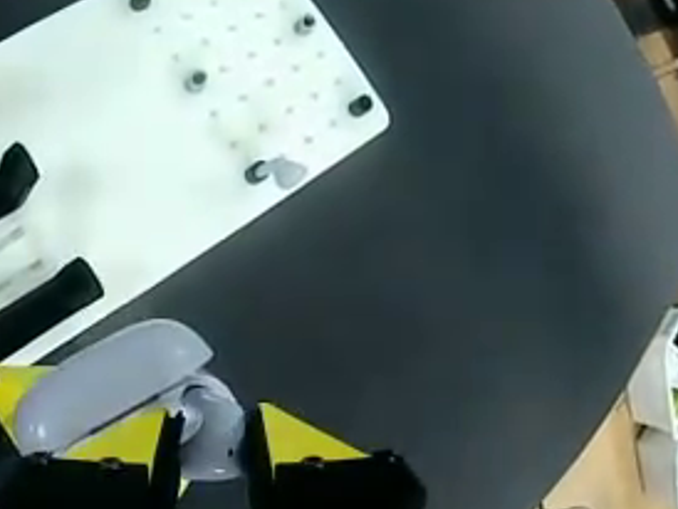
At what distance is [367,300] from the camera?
0.31m

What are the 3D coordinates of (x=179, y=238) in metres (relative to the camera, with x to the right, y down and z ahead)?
(-0.081, -0.008, 0.260)

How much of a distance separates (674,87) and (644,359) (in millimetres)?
1216

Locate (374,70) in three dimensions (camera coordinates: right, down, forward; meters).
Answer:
(0.026, -0.119, 0.327)

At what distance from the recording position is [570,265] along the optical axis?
1.313 feet

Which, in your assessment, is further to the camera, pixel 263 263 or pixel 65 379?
pixel 263 263

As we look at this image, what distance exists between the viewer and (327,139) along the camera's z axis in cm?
30.2

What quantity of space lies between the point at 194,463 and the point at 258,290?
0.18 metres

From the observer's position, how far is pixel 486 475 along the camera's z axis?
35.3cm

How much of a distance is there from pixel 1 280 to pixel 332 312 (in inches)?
7.16

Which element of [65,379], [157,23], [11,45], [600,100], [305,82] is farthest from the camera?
[600,100]

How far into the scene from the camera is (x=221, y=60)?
276mm

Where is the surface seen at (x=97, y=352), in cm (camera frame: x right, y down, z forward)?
(-4.9, 2.1, 9.9)

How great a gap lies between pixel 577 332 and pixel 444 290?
15.1 cm

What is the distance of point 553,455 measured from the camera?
1.267 ft

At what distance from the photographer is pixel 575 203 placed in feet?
1.34

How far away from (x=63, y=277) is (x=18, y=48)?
132 mm

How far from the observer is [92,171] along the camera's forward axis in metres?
0.24

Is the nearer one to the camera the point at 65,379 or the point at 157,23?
the point at 65,379

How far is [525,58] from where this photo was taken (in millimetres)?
397

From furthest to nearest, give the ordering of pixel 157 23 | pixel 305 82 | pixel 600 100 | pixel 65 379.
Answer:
pixel 600 100 → pixel 305 82 → pixel 157 23 → pixel 65 379

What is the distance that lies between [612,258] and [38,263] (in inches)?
17.53
